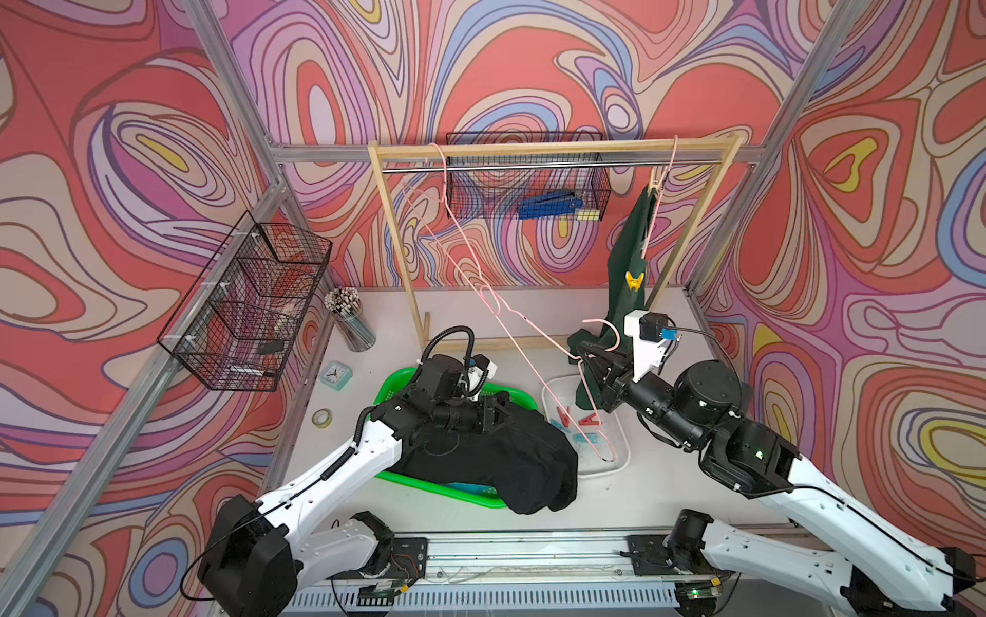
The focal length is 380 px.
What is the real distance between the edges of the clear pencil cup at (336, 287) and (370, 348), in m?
0.199
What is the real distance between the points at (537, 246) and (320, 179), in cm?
62.4
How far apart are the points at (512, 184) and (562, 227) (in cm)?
20.3
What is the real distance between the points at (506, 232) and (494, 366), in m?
0.517
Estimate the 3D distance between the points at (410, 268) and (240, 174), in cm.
49.6
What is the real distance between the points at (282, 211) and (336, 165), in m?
0.196
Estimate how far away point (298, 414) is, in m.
0.978
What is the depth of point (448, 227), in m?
1.096
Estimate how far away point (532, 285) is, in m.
1.271
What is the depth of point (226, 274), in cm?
73.0
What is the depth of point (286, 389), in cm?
100.9
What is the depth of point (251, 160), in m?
0.865
